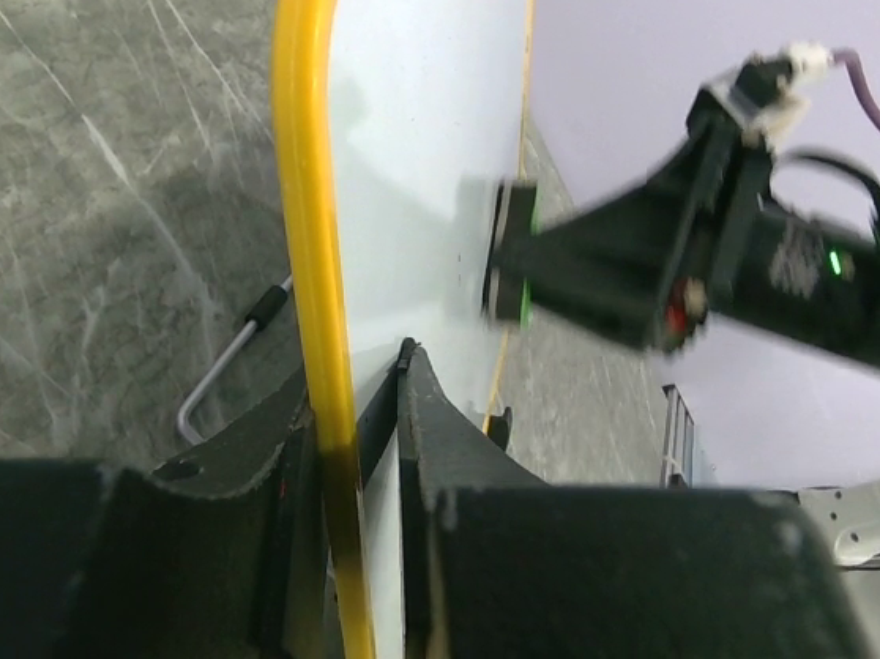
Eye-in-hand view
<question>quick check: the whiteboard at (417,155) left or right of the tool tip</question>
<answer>right</answer>
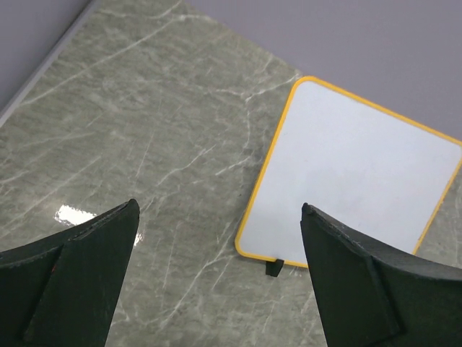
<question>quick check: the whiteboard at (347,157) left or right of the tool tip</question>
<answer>right</answer>
